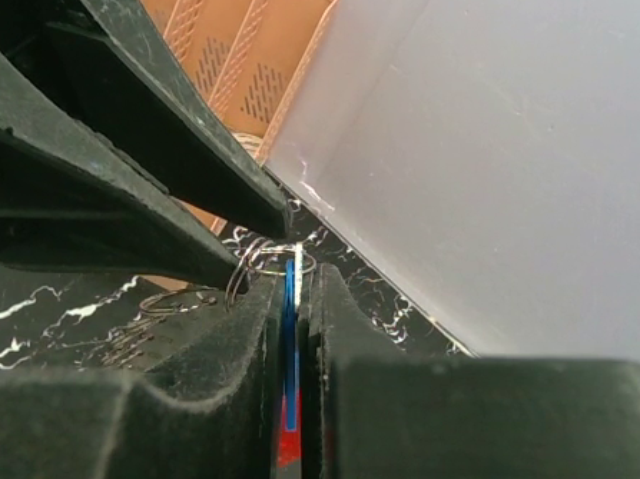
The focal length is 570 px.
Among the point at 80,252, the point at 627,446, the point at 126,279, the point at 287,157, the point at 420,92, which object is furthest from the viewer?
the point at 287,157

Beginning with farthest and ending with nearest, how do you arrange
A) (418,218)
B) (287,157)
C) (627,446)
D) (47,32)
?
(287,157) → (418,218) → (47,32) → (627,446)

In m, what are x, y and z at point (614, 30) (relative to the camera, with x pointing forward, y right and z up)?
(0.557, 0.302, 0.214)

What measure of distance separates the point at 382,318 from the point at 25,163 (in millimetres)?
609

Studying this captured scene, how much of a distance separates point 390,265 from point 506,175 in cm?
20.8

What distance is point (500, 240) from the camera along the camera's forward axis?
70.3cm

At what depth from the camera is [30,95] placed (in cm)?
13.1

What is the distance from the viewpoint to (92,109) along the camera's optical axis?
6.60 inches

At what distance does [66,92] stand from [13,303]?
0.448 meters

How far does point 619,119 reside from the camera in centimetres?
58.2

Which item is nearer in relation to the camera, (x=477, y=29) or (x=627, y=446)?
(x=627, y=446)

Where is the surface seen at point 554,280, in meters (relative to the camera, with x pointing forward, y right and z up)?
(0.681, 0.285, -0.050)

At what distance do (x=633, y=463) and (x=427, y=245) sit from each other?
2.423 feet

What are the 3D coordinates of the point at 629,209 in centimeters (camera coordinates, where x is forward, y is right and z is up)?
(60.6, 33.8, 3.3)

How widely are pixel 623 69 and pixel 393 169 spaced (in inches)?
11.82

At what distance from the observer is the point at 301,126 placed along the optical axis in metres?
0.823

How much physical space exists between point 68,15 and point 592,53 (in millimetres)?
574

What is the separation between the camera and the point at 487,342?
759 millimetres

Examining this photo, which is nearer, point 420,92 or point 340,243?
point 420,92

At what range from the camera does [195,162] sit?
0.165m

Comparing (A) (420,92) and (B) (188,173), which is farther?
(A) (420,92)

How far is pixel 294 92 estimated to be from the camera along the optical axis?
2.453 feet

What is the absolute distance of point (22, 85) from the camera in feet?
0.427
